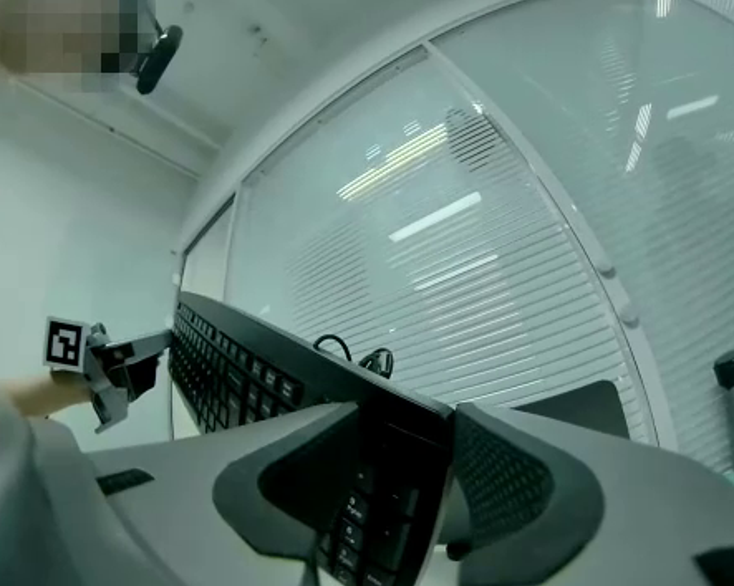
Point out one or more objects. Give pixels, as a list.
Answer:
- cable (342, 356)

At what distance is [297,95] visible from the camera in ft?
4.371

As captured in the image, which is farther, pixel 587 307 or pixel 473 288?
pixel 473 288

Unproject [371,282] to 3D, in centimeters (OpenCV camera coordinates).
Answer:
(1.2, -2.7, 63.0)

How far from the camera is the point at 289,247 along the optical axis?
2.955 ft

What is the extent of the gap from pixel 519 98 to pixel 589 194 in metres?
0.363

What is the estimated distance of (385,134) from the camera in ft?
2.531

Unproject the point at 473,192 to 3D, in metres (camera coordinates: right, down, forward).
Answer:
(0.240, -0.234, 0.516)

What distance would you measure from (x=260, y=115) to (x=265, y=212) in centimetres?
115.1

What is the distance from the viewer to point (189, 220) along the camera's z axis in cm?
180.0

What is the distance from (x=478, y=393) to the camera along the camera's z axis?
414mm

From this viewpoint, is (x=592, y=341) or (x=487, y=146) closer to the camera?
(x=592, y=341)

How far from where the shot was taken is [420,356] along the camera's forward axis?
50.3cm

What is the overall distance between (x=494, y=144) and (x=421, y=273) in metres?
0.379

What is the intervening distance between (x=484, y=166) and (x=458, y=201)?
0.113 metres

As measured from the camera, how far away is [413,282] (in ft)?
1.825

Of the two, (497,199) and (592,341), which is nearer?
(592,341)

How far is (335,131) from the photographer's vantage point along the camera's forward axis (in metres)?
0.979
